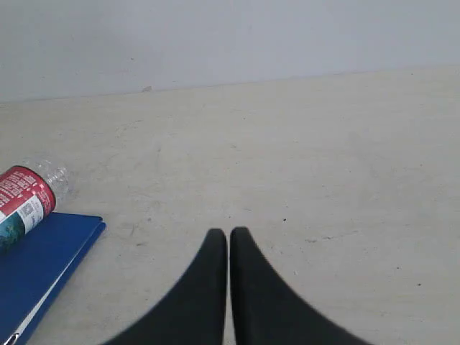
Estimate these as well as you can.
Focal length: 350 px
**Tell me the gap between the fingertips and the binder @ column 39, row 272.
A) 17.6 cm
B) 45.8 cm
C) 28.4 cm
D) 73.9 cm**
C) 28.4 cm

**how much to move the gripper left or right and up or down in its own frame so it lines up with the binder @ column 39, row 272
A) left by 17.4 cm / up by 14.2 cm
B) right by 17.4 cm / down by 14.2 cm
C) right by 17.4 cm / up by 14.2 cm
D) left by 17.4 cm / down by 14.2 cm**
D) left by 17.4 cm / down by 14.2 cm

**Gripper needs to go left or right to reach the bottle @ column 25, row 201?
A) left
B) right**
A) left

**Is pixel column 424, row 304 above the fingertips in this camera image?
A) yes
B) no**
B) no

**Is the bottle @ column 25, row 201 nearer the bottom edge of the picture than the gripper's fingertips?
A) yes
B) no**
B) no

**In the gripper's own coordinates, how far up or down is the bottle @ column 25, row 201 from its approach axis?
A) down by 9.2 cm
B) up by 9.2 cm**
A) down by 9.2 cm

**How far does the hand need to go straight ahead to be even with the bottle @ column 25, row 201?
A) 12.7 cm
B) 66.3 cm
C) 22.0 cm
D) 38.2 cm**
C) 22.0 cm

